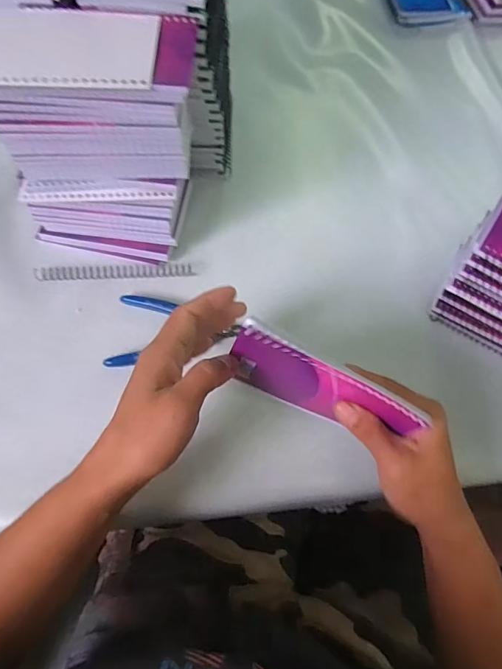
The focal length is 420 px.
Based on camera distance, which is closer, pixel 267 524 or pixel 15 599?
pixel 15 599

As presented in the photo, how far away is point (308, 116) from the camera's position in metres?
0.513

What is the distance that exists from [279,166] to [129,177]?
0.661 feet

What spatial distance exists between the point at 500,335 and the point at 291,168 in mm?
291

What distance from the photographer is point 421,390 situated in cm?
38.1

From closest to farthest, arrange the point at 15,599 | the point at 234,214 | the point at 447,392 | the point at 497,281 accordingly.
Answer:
the point at 15,599, the point at 497,281, the point at 447,392, the point at 234,214

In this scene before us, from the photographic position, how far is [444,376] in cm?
38.0

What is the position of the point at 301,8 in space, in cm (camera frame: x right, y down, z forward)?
(7.5, -48.5, 59.1)

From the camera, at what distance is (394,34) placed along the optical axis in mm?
574

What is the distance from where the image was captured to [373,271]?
0.428 m

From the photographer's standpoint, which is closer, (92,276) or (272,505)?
(272,505)

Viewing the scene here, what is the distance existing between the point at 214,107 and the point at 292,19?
0.332m

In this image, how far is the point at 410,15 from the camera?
1.868ft

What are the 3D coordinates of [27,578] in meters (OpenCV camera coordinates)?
(-0.131, 0.144, 0.261)

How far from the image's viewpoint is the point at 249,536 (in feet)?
1.460

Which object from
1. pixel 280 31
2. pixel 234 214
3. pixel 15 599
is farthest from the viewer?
pixel 280 31

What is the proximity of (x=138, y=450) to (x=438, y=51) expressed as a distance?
654 mm

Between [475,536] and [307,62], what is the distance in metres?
0.586

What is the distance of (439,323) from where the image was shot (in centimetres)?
39.7

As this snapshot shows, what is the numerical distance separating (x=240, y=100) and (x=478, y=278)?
14.75 inches

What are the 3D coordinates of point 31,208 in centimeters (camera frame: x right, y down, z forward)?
(-20.7, -11.9, 39.9)

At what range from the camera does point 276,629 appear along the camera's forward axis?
370 millimetres
